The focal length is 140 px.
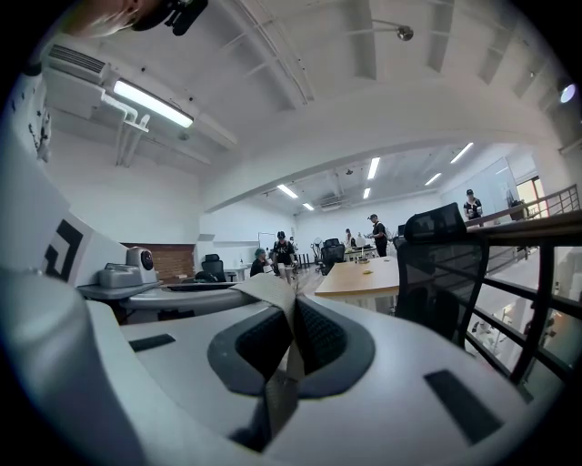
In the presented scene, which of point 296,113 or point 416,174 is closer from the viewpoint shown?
point 296,113

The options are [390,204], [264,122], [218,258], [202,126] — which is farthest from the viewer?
[390,204]

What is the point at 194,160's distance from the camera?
2590 millimetres

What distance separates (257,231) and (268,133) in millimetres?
3196

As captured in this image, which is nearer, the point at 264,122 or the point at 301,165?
the point at 301,165

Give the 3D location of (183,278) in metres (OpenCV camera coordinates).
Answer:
(-2.215, 0.995, 2.243)

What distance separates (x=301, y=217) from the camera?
253.85 inches

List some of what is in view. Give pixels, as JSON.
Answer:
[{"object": "tan strap", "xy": [273, 291]}]

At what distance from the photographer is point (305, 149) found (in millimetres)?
1930

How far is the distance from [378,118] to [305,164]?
52.26 inches

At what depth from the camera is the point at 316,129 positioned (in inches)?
73.37

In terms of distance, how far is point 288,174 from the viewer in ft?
6.641

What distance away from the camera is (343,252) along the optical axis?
2836 millimetres

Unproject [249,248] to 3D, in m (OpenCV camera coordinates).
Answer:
(-1.405, 0.622, 4.282)

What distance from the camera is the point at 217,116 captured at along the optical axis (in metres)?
1.909

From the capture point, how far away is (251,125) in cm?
230.3

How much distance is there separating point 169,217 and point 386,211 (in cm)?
714.3

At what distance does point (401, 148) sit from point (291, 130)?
1743mm
